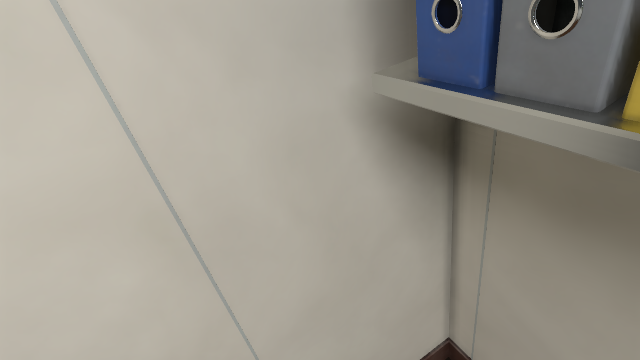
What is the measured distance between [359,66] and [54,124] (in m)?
0.436

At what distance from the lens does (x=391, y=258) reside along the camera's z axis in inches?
32.39

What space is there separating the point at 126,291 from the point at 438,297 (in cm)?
87.9

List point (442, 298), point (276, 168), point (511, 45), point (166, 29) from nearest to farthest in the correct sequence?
point (511, 45) < point (166, 29) < point (276, 168) < point (442, 298)

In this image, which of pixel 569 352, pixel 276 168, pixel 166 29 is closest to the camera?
pixel 166 29

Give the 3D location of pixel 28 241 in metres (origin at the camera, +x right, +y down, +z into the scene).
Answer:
(-0.374, 0.079, 0.418)

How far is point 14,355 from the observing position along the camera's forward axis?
1.528ft

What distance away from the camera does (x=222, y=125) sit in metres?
0.480

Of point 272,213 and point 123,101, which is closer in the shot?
point 123,101

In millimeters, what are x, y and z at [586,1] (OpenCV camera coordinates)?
(162, -108, 198)

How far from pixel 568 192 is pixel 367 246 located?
0.398 meters

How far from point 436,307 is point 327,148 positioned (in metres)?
0.753

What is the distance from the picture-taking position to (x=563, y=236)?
618 mm

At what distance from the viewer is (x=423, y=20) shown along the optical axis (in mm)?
310

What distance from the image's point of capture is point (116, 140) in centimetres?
42.1

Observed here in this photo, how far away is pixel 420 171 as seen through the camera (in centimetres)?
74.3

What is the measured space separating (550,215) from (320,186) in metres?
0.444

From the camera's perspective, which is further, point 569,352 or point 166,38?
point 569,352

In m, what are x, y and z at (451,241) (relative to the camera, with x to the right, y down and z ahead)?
(0.377, 0.176, 0.934)

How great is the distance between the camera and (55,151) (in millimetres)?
394

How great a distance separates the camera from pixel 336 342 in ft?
2.795

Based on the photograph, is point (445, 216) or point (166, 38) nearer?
point (166, 38)

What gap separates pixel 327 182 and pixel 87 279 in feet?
1.336
